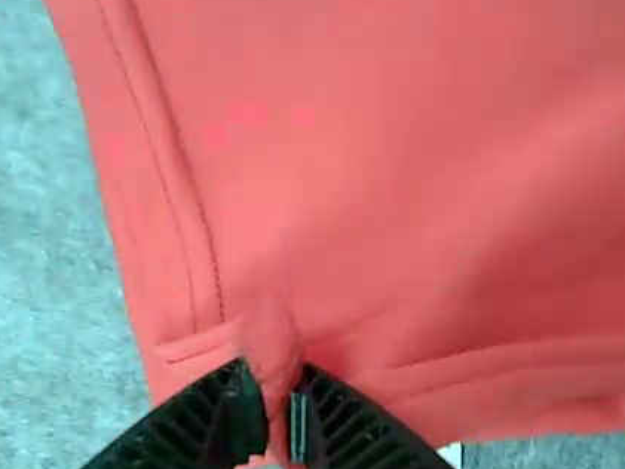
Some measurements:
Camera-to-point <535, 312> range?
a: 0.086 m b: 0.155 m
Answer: b
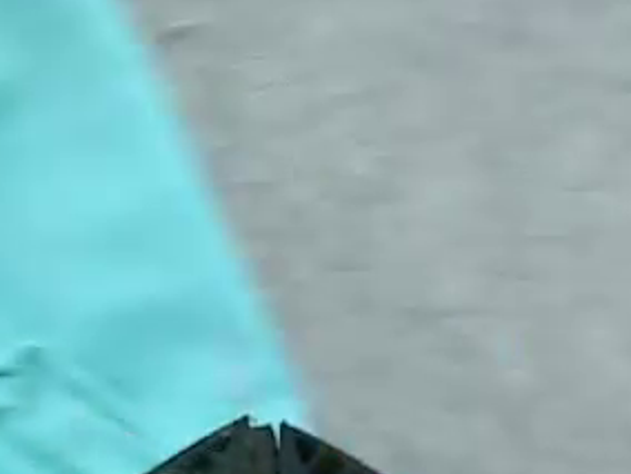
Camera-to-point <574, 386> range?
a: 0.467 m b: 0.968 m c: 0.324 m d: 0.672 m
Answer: c
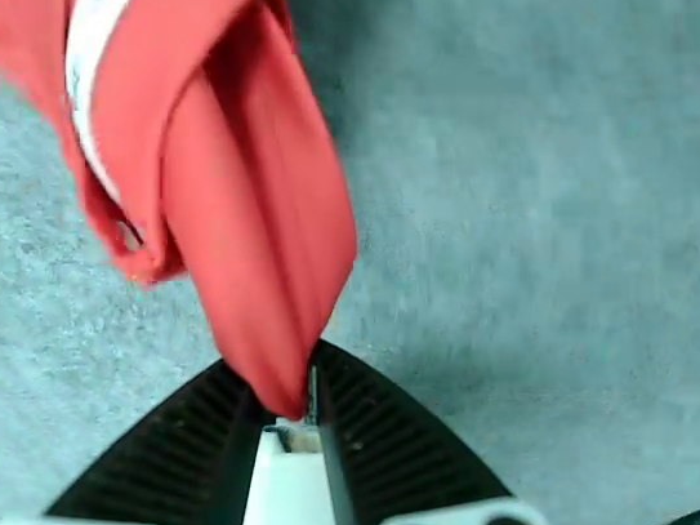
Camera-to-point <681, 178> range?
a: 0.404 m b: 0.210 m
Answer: b
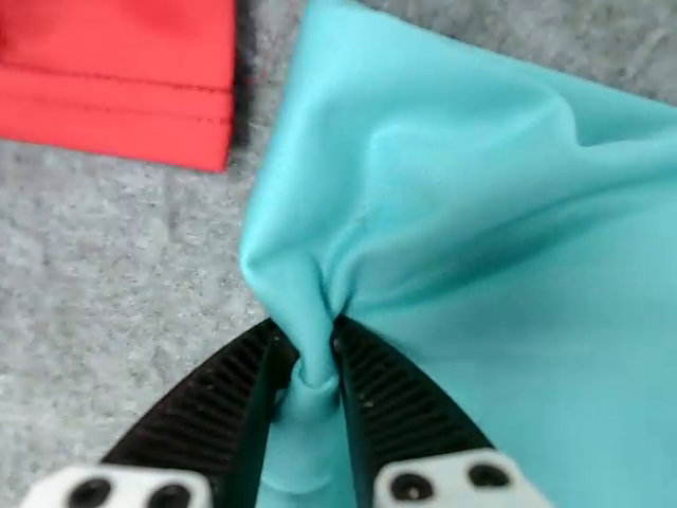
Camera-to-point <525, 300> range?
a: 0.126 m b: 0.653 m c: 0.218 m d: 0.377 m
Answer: a
